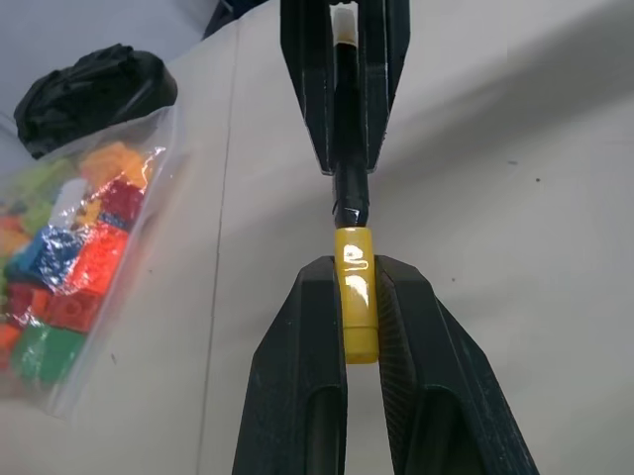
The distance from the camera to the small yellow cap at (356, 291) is 3.6 inches.
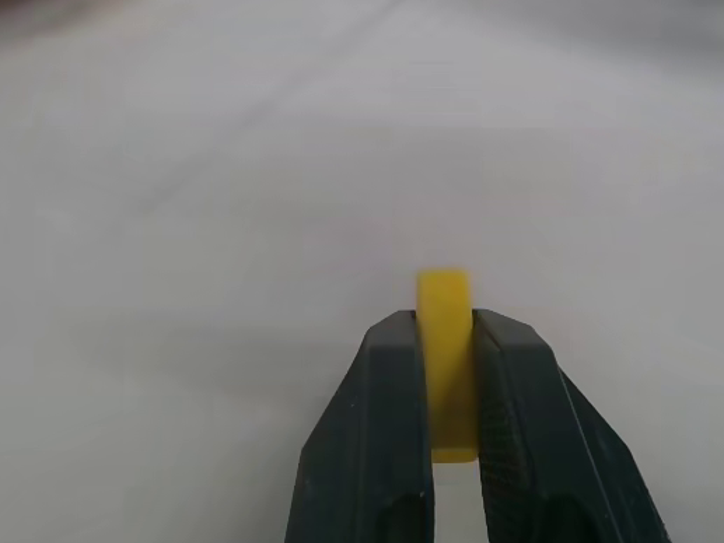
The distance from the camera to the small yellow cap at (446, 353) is 3.4 inches.
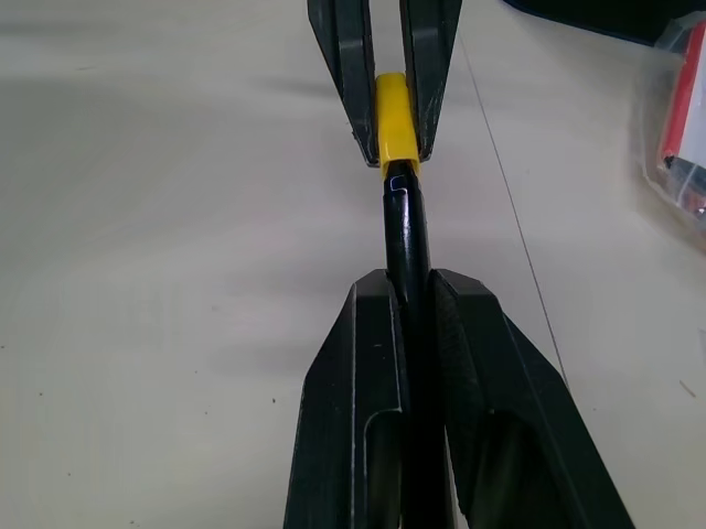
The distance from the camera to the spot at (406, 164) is 4.0 inches.
